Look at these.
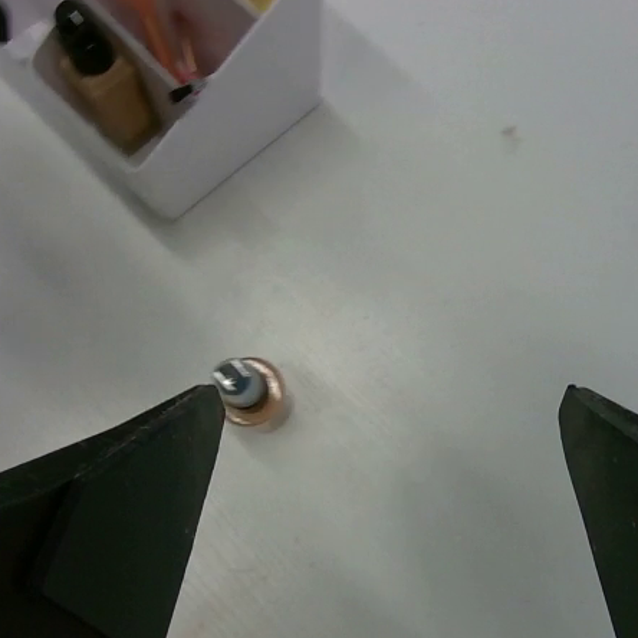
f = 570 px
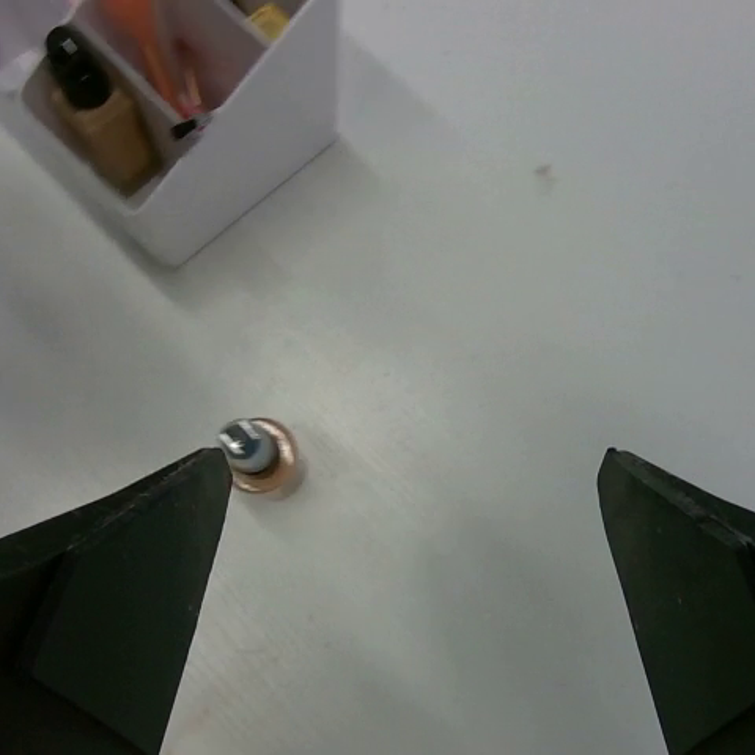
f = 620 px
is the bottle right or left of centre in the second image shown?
Left.
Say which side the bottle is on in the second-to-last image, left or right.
Left.
